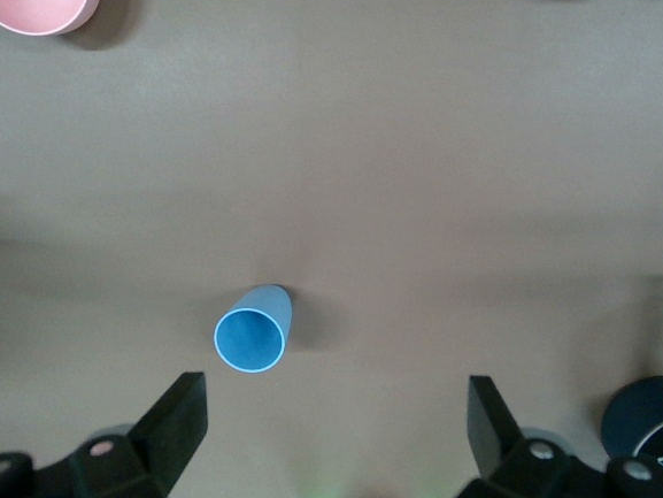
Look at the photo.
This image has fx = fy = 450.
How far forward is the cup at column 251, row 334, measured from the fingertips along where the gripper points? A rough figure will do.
38cm

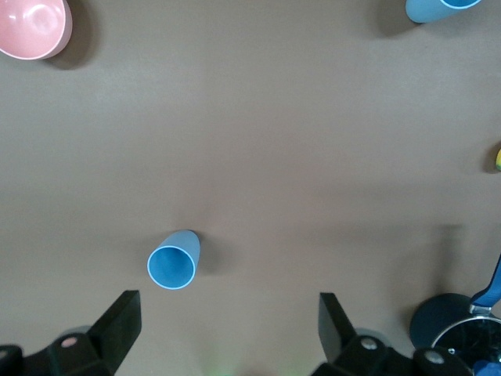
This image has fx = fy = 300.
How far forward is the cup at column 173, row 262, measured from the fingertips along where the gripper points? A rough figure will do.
38cm

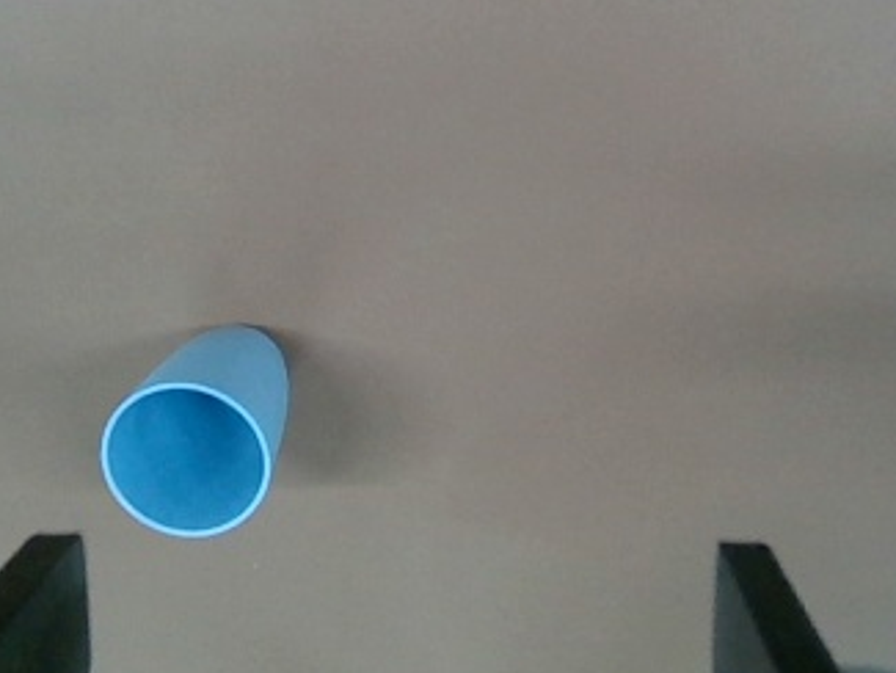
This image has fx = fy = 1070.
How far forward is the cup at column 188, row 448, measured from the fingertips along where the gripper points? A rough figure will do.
38cm

